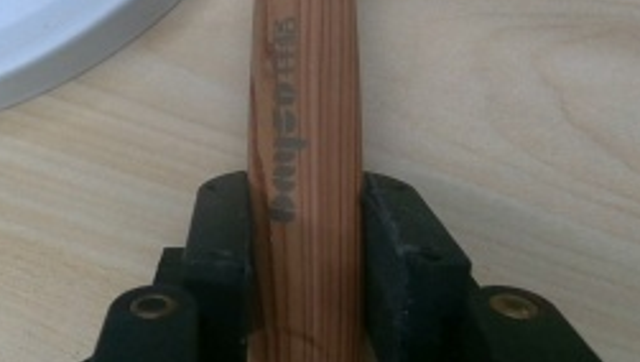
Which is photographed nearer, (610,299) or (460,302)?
(460,302)

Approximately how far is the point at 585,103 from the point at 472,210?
32mm

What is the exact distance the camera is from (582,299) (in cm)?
11.2

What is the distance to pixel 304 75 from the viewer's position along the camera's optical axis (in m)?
0.084

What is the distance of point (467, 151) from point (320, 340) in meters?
0.055

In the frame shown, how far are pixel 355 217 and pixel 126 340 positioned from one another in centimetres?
4.0

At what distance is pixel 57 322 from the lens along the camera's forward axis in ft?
0.374

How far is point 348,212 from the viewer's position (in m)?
0.086

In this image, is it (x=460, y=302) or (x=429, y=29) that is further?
(x=429, y=29)

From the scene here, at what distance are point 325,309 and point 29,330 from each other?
0.072 m

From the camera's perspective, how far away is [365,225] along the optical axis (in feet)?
0.288

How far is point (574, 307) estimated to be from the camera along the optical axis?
4.38 inches

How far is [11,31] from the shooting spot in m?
0.116

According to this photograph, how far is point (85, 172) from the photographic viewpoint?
12.0 centimetres

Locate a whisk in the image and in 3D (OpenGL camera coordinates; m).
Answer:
(302,133), at (-0.003, 0.007, -0.084)

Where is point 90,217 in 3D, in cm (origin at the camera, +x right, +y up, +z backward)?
(-5.1, -0.8, -11.8)

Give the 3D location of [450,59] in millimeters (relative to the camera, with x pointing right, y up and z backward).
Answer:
(27, 26, -122)
